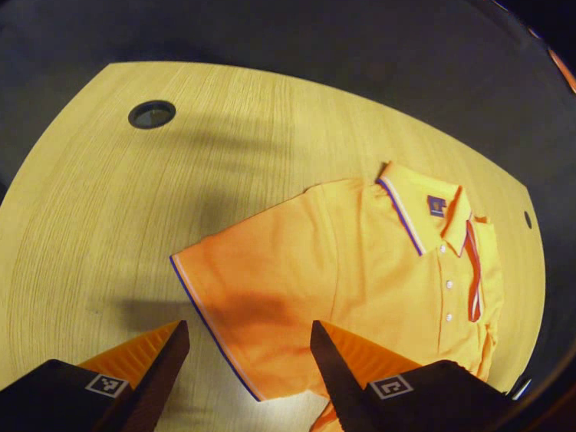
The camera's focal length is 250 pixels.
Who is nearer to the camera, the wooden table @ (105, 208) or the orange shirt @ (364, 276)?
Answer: The closer one is the wooden table.
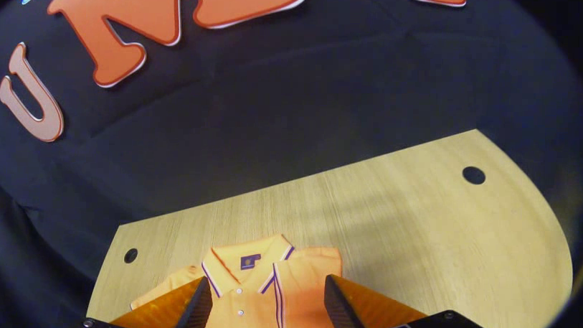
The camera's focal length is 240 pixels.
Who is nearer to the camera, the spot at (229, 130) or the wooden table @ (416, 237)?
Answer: The closer one is the wooden table @ (416, 237).
